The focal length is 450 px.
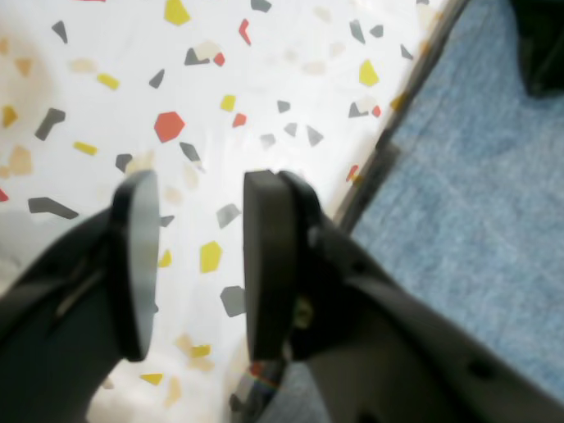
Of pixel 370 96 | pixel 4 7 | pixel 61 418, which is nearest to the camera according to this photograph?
pixel 61 418

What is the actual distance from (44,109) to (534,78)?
0.255 meters

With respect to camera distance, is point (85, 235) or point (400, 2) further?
point (400, 2)

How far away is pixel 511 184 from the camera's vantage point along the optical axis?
267 millimetres

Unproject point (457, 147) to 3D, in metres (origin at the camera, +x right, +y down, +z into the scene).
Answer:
(0.089, -0.033, 0.252)

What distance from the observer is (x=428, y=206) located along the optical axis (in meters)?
0.235

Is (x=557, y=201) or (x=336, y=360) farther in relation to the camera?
(x=557, y=201)

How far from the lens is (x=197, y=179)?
19.8 centimetres

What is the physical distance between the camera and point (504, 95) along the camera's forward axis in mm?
263

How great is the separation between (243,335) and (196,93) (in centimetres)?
11.3

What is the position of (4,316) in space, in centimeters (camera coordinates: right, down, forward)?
(-4.4, 1.7, 6.4)

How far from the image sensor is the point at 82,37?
17.7 cm

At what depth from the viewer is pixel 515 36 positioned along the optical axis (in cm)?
26.5

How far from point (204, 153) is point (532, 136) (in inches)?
7.39

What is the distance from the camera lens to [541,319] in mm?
266

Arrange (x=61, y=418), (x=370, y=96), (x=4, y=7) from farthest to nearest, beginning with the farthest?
(x=370, y=96), (x=4, y=7), (x=61, y=418)

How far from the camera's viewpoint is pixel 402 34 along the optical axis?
0.243m

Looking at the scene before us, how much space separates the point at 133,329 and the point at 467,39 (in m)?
0.233

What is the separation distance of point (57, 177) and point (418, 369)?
159 mm

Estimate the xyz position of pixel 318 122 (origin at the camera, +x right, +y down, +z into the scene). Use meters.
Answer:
(0.016, -0.043, 0.223)

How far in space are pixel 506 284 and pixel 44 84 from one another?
9.75 inches

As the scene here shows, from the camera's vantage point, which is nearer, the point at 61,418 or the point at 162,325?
the point at 61,418

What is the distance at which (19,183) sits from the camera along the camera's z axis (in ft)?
0.542
